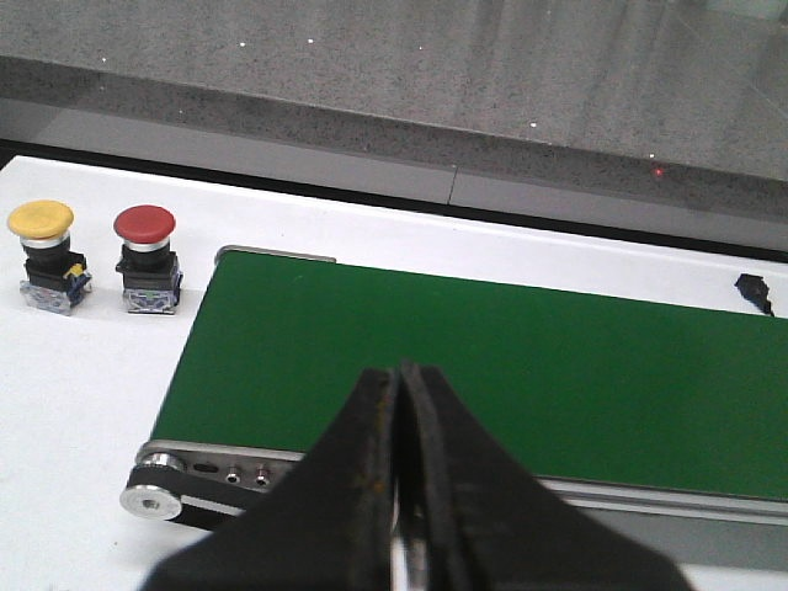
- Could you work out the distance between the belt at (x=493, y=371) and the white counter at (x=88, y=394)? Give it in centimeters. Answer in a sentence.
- The distance separating the belt at (x=493, y=371) and the white counter at (x=88, y=394) is roughly 25.6 centimeters.
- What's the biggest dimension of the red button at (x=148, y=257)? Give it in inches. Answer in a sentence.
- The maximum extent of the red button at (x=148, y=257) is roughly 3.2 inches.
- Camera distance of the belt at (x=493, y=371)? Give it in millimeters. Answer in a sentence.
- The depth of the belt at (x=493, y=371) is 361 millimeters.
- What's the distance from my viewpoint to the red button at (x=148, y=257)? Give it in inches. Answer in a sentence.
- In camera coordinates, the red button at (x=148, y=257) has a depth of 16.4 inches.
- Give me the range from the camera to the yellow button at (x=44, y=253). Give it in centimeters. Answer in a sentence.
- Measured from the camera, the yellow button at (x=44, y=253) is 40.5 centimeters away.
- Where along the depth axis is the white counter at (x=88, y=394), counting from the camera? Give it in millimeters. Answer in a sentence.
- The distance between the lens and the white counter at (x=88, y=394) is 387 millimeters.
